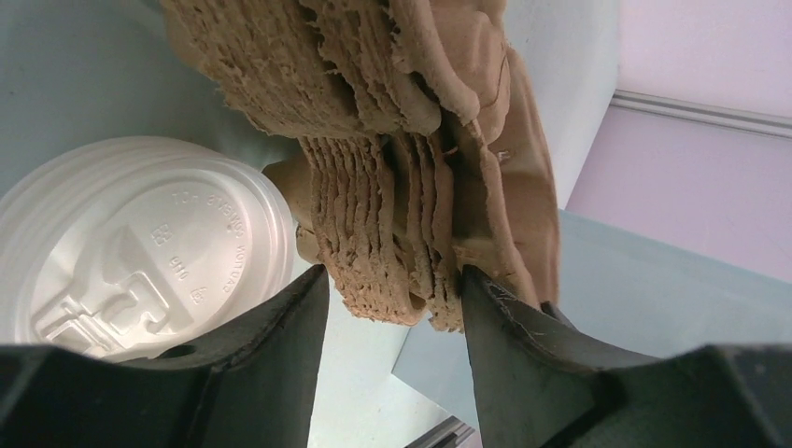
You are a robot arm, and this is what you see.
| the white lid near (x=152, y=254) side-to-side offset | Left 0.078 m. |
